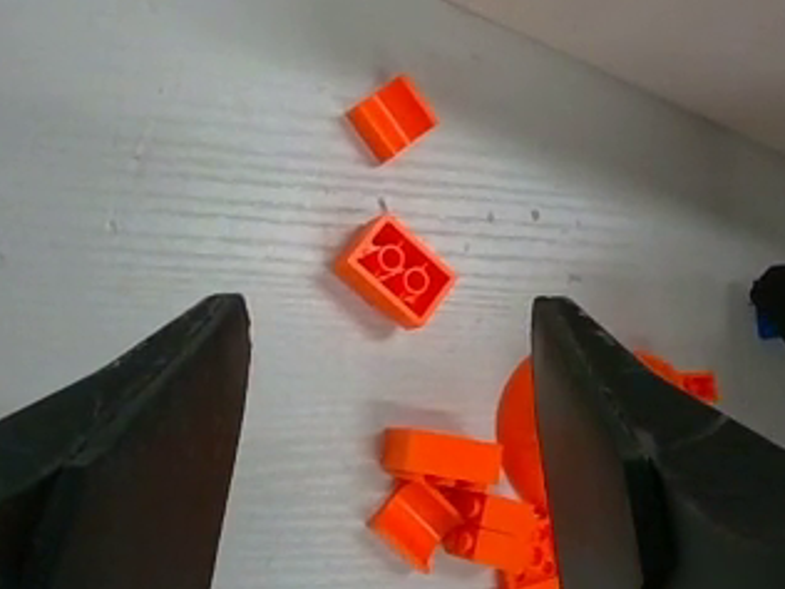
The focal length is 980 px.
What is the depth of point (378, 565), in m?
0.226
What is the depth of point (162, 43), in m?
0.229
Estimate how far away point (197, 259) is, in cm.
22.3
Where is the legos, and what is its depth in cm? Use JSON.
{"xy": [398, 272], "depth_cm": 23.1}
